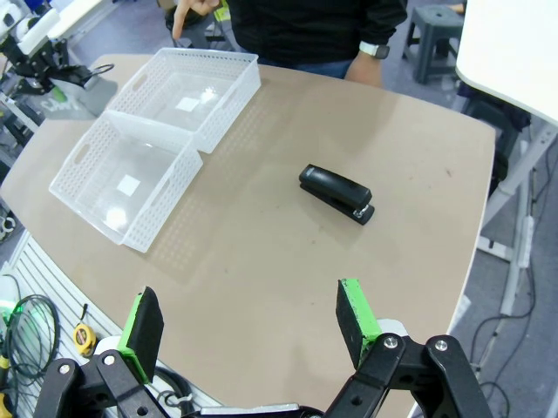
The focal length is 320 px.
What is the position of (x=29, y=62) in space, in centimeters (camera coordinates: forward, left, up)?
(35.1, 40.6, 25.0)

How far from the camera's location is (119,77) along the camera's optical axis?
78.1cm

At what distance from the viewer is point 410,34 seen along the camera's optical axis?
1.591 m

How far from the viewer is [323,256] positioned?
1.450 ft

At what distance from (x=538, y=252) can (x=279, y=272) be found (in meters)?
1.426

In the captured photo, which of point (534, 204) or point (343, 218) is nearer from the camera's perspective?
point (343, 218)

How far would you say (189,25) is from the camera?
163.2cm

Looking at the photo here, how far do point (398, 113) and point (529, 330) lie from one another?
1232 mm

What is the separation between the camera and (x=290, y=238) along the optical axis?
46.4 cm

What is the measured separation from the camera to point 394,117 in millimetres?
520

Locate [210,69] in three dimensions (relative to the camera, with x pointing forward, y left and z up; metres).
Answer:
(0.642, 0.153, 0.327)

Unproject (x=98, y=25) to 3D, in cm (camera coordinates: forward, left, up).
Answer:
(317.6, 239.9, 253.6)

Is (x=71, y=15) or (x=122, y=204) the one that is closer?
(x=122, y=204)

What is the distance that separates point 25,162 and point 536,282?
2049 millimetres

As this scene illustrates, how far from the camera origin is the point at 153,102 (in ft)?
2.190

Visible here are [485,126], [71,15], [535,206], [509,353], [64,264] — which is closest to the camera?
[485,126]

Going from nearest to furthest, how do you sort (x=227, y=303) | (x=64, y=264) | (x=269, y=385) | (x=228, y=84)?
(x=269, y=385), (x=227, y=303), (x=64, y=264), (x=228, y=84)

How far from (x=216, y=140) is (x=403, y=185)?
334 millimetres

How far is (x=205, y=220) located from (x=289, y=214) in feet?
0.455

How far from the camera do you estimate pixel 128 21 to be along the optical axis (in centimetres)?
293.9

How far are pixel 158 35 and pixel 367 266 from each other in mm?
3063

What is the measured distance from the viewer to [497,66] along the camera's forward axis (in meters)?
0.532
